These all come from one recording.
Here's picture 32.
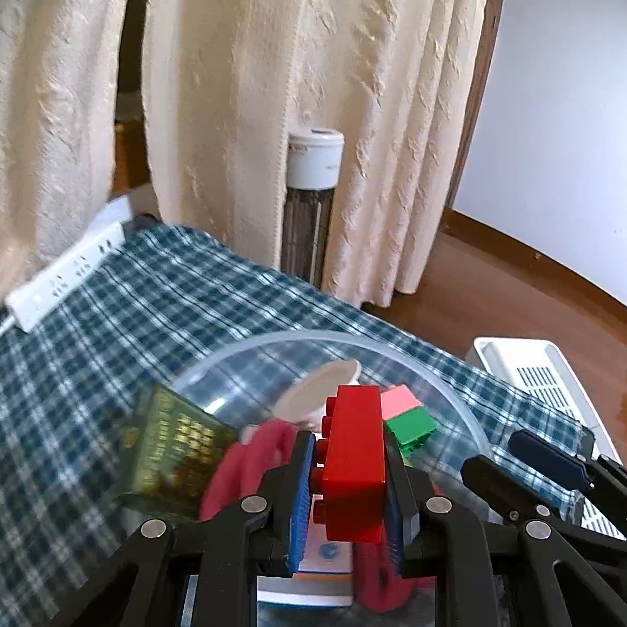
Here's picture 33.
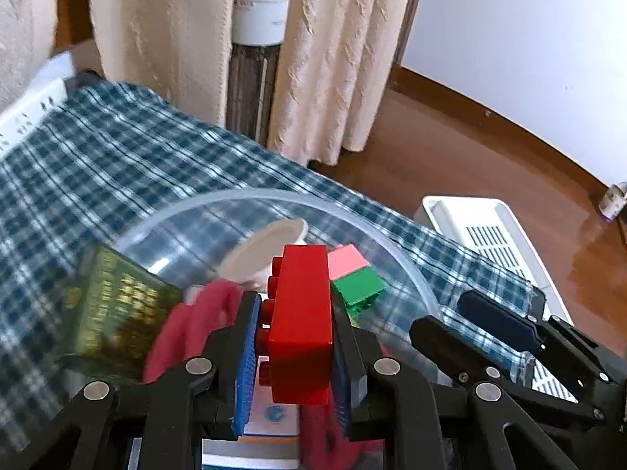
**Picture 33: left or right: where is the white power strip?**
left

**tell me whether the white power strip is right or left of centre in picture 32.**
left

